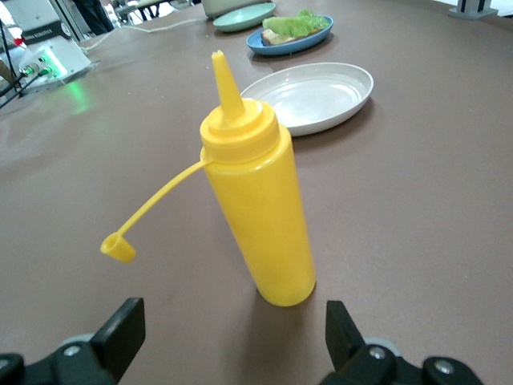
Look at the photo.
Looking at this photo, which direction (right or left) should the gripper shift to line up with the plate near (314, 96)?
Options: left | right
right
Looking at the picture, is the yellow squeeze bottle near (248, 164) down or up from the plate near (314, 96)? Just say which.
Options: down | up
down
